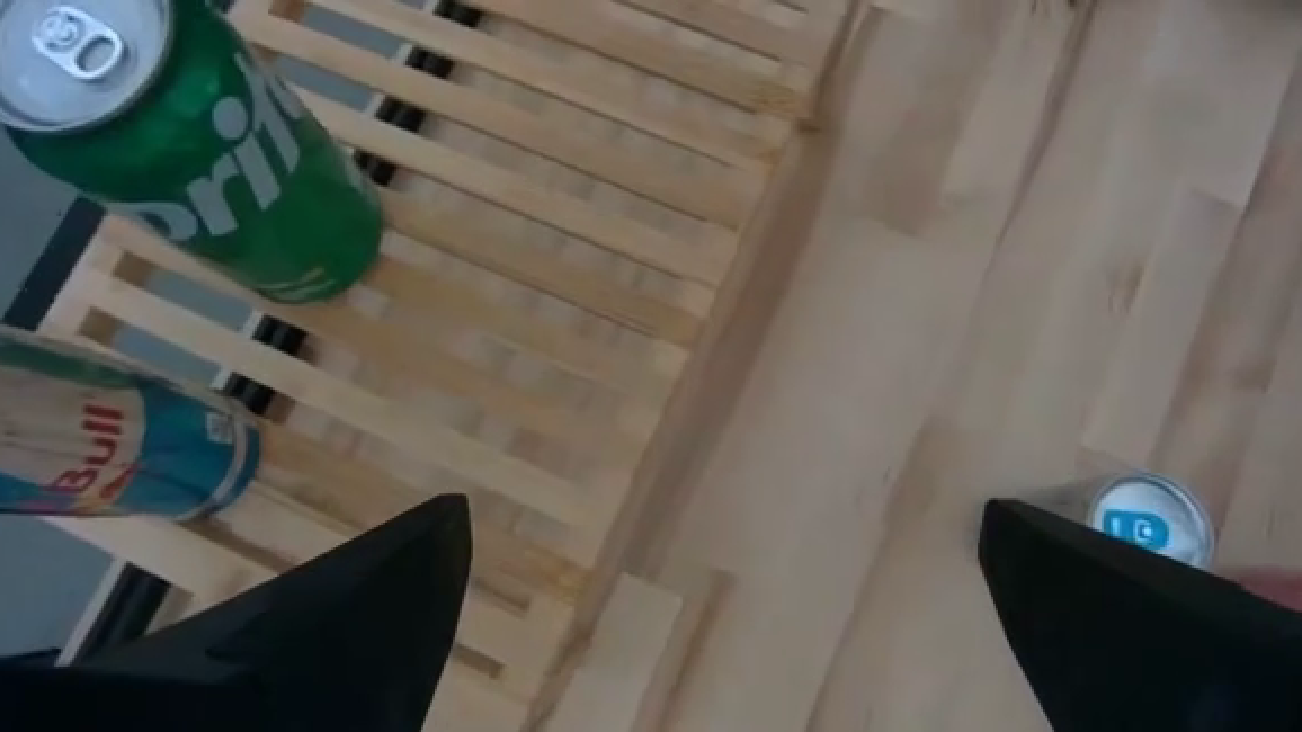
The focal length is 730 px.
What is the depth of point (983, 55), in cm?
49.4
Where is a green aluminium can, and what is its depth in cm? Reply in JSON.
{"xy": [129, 93], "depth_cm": 18.0}
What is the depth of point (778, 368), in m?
0.460
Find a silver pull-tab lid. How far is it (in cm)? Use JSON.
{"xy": [75, 41], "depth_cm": 18.1}
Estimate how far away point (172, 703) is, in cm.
5.0
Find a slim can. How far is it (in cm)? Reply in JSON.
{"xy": [84, 438], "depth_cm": 20.3}
